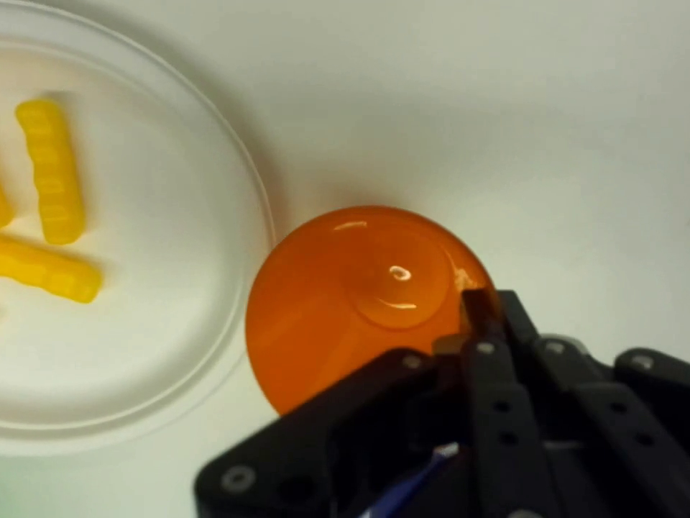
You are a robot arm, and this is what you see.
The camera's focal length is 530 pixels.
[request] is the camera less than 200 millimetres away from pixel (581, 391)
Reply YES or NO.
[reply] YES
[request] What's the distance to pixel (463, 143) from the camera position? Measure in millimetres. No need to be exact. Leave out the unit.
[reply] 233
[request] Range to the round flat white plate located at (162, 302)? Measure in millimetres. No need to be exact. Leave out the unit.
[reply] 237
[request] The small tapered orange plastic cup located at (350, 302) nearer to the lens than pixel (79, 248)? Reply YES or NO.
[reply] YES
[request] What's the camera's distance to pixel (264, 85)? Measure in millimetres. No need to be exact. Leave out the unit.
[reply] 214
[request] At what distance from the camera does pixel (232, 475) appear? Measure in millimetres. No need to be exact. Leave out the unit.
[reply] 89
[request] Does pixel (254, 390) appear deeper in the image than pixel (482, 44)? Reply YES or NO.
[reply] YES
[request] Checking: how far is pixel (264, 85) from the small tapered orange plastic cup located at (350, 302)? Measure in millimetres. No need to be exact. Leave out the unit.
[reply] 97
